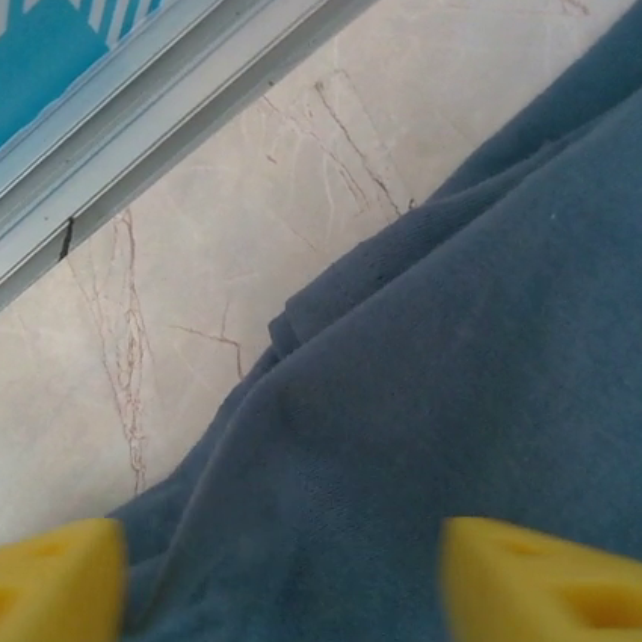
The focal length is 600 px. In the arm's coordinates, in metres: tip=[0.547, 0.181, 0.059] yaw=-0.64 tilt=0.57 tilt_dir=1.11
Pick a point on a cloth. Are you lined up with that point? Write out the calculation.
Cloth: pixel (538, 355)
Spot straight below the gripper: (282, 549)
Gap right in the image ≈ 0.040 m
Gap up in the image ≈ 0.030 m
Image right, in the arm's axes = (cos(yaw), sin(yaw)) = (cos(-0.64), sin(-0.64)) = (0.802, -0.597)
Image up, in the arm's axes = (-sin(yaw), cos(yaw)) = (0.597, 0.802)
Move = gap right × image right + gap up × image up = 0.040 × (0.802, -0.597) + 0.030 × (0.597, 0.802) = (0.050, 0.000) m
Goal = tip + move = (0.547, 0.181) + (0.050, 0.000) = (0.597, 0.181) m
Distance to move = √(0.050² + 0.000²) = 0.050 m
Lined up (within 0.02 m)? 0.050 ≥ 0.02, so no
